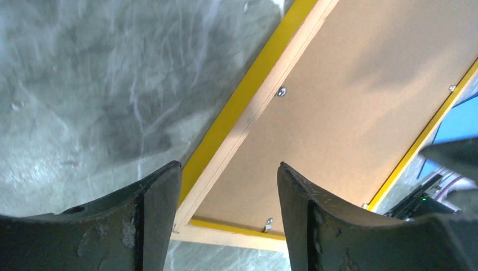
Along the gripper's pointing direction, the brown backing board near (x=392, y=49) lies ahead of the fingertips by 13.2 cm.
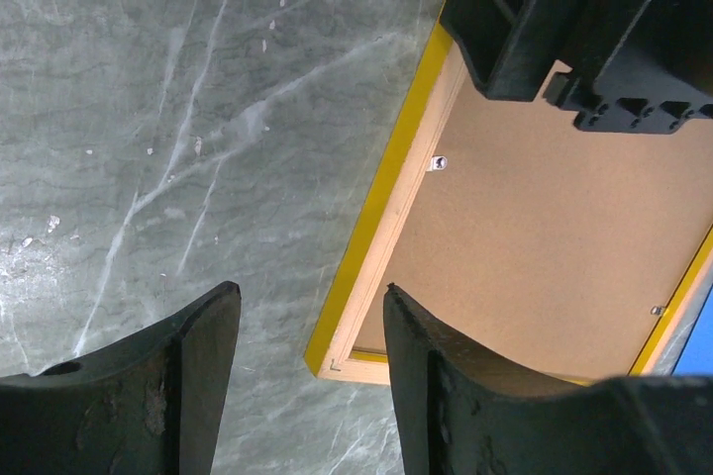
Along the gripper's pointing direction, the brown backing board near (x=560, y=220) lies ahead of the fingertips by 11.6 cm.
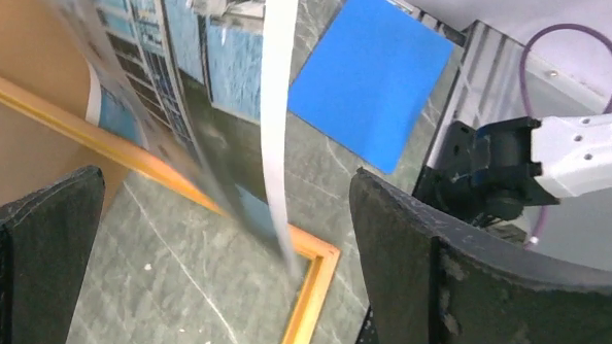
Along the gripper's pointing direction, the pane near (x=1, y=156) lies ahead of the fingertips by 17.5 cm.
